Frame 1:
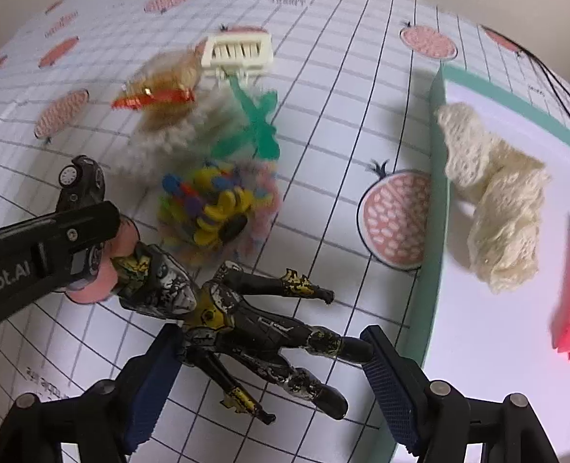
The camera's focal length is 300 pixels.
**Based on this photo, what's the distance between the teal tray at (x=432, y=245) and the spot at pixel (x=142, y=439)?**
Best guess: 155 mm.

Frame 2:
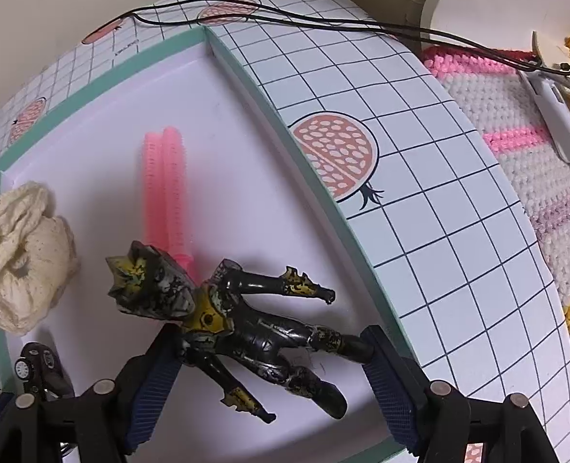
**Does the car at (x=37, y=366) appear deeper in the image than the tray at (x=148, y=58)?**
nope

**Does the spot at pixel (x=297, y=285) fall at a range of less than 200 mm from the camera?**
yep

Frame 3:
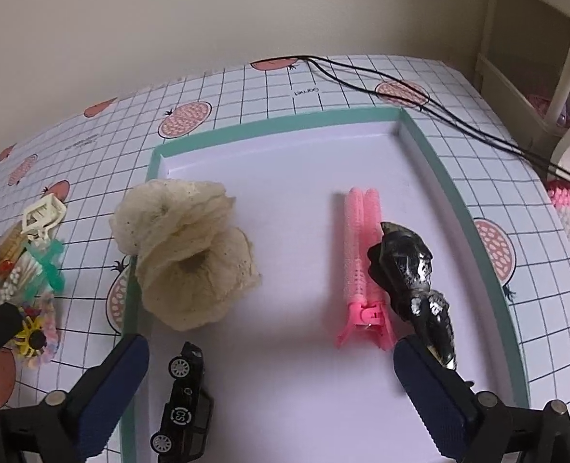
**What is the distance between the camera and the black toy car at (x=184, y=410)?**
It's about 126 mm away.

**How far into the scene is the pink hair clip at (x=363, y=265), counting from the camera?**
Roughly 167 mm.

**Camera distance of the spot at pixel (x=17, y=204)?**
Close to 294 mm.

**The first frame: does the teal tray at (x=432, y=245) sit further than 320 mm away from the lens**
nope

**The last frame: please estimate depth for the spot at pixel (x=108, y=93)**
About 410 mm.

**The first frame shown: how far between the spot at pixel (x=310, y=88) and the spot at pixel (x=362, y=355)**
I'd say 188 mm.

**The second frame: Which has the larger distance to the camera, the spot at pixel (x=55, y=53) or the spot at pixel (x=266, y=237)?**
The spot at pixel (x=55, y=53) is the more distant one.

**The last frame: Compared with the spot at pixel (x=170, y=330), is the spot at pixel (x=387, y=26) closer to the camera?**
nope

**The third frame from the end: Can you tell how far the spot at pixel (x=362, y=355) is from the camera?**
I'd say 99 mm.

